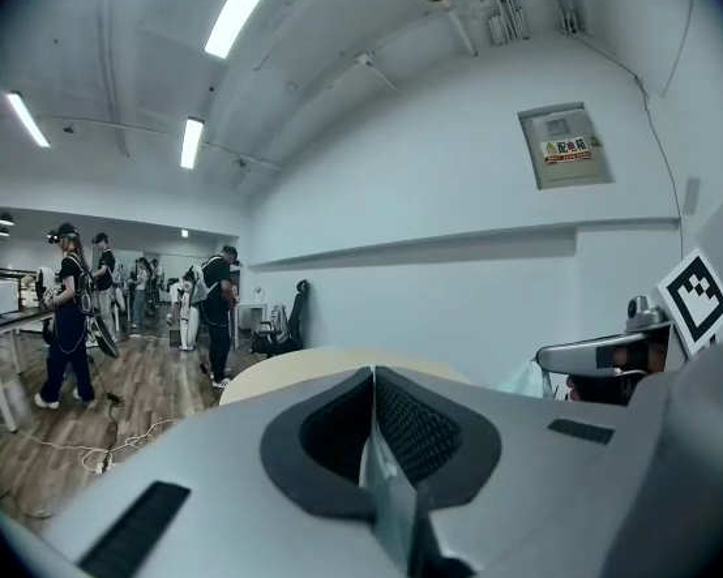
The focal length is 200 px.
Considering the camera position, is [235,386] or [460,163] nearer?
[235,386]

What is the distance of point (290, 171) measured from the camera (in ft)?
8.358

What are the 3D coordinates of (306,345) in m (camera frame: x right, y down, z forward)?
(-0.685, 0.699, 2.370)

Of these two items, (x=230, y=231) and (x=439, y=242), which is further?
(x=230, y=231)

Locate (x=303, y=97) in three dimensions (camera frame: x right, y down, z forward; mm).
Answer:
(-668, -2099, 1569)

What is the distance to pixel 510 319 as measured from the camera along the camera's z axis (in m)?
1.004

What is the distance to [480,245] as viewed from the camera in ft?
3.680

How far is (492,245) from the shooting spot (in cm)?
107.3

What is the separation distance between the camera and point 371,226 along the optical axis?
1.533m

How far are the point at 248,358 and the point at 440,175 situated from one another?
313.7cm

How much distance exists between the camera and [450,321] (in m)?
1.255

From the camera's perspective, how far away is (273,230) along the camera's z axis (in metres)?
2.779

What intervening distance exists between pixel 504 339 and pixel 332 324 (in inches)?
61.38

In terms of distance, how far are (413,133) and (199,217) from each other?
3.928 m

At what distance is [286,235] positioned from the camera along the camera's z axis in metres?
2.489

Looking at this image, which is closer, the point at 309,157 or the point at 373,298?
the point at 373,298

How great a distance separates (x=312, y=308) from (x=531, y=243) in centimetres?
214.6
